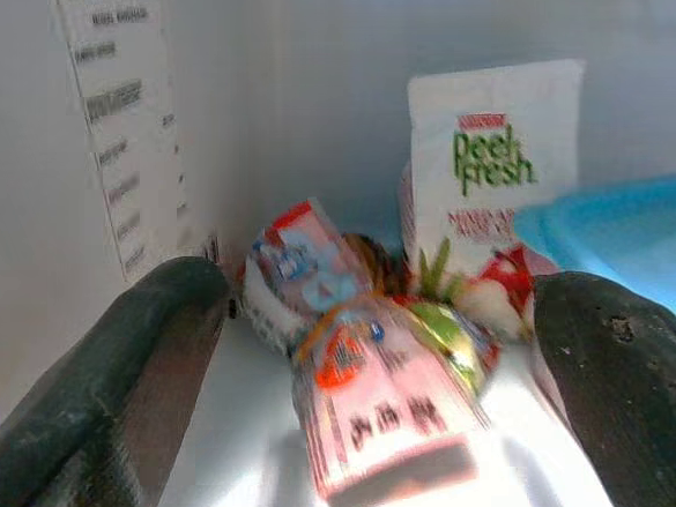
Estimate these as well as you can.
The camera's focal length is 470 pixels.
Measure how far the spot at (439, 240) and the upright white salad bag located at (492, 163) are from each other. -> 3.7 centimetres.
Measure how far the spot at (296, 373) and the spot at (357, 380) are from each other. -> 3.5 centimetres.
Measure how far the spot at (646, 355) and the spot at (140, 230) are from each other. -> 12.3 centimetres.
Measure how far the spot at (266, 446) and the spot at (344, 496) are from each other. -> 3.4 centimetres.
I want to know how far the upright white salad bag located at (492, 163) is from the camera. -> 18.0 centimetres.
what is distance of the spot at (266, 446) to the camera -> 17.7 centimetres.
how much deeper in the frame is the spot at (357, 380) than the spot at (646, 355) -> 8.8 centimetres.
